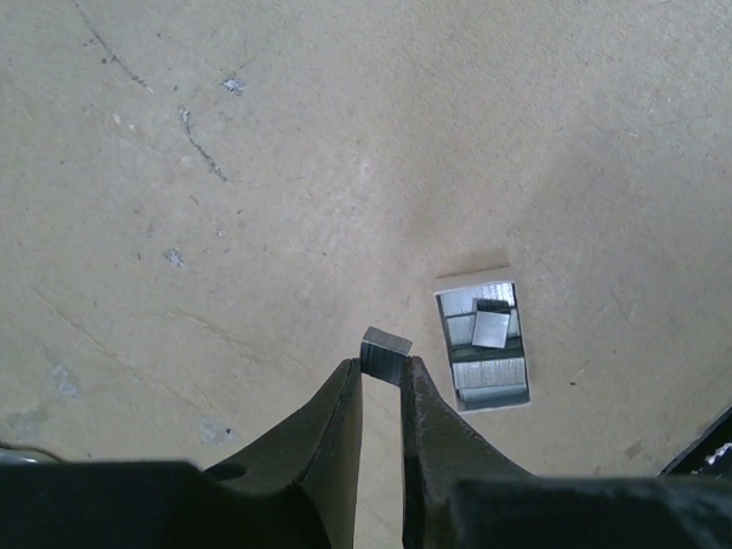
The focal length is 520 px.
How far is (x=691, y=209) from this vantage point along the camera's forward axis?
0.572ft

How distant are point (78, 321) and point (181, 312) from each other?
46 mm

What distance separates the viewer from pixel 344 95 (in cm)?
17.7

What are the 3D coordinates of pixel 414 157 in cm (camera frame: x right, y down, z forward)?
(1.7, -4.1, 18.1)

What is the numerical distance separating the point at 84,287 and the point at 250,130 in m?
0.099

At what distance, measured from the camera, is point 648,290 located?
0.188 meters

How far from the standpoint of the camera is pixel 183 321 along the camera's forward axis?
22.1 centimetres

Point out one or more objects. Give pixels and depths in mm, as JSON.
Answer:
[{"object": "small open white tray", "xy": [481, 345], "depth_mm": 194}]

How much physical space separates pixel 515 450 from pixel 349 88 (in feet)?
0.541

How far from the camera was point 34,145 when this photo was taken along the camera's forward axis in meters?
0.199

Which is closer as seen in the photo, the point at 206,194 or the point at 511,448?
the point at 206,194

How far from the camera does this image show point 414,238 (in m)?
0.193

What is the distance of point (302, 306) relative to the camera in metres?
0.211

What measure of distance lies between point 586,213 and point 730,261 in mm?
57

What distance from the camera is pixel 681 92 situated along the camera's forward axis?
0.526 feet

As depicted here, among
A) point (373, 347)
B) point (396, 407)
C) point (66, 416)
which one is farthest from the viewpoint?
point (66, 416)

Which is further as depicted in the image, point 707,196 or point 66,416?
point 66,416

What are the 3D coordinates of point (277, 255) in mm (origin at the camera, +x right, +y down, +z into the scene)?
(-33, -7, 204)
